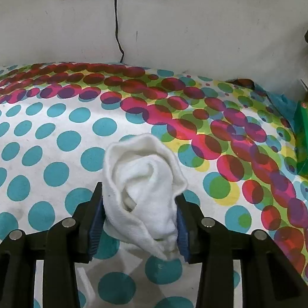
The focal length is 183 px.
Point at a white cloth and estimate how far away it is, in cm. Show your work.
Location: (143, 187)
Edges: (102, 189), (175, 199)
Apparent size = sqrt((175 - 102)**2 + (199 - 189)**2) = 74 px
Physical size ~ 3.9 cm
Depth = focal length * physical size / apparent size = 183 * 3.9 / 74 = 9.6 cm
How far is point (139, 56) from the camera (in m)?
0.256
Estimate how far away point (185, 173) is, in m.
0.144
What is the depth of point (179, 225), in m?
0.085
